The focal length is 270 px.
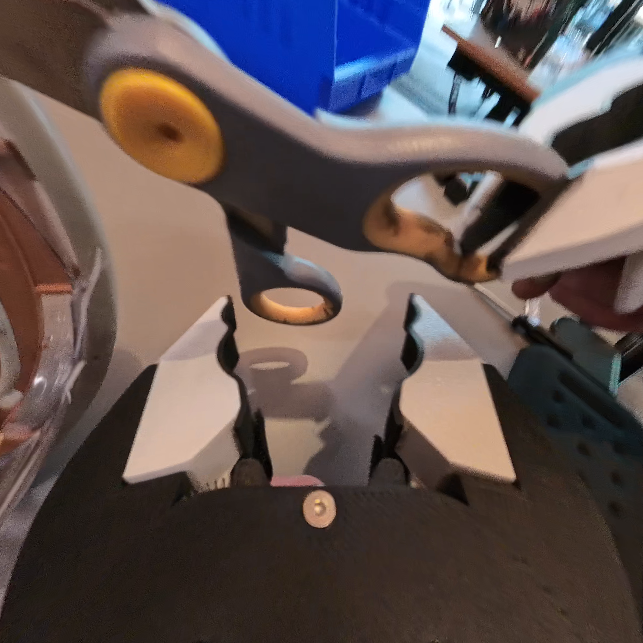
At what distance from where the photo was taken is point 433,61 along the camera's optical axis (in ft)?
9.21

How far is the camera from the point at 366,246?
0.07 m

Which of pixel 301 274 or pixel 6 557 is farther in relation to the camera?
pixel 6 557

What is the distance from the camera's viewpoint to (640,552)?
0.15 m

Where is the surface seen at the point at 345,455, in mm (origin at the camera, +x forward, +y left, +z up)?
(153, -14, -76)

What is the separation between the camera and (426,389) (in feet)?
0.26

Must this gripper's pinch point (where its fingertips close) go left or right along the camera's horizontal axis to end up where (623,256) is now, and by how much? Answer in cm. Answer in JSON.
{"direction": "right", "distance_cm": 12.3}

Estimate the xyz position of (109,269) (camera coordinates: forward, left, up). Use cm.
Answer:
(7.9, 6.2, 1.5)

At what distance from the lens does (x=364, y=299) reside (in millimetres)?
208

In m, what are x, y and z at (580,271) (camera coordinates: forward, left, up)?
(0.123, -0.119, 0.023)

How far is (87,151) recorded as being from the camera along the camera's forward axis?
0.20 meters

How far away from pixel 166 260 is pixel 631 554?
0.33 meters

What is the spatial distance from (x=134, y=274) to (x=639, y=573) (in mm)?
334

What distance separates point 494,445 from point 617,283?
10.8 centimetres

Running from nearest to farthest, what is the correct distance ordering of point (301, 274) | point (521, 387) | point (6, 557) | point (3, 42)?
point (3, 42) → point (301, 274) → point (6, 557) → point (521, 387)

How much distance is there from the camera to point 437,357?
0.293ft

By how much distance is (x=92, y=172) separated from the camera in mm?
193

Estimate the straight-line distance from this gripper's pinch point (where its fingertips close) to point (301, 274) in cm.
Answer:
7.0

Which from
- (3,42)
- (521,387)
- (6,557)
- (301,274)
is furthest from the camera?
(521,387)

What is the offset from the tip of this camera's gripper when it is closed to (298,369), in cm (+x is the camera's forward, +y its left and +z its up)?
(1.7, 1.5, -4.6)

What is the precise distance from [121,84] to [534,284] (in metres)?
0.14

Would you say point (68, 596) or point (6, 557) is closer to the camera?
point (68, 596)

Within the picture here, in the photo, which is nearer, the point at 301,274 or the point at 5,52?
the point at 5,52

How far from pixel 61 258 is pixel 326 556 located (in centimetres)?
8.3

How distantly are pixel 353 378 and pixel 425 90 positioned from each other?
3189 millimetres

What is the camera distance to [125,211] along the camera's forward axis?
0.612ft

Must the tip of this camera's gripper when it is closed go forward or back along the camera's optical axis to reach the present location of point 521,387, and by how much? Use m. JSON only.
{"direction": "forward", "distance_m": 0.043}
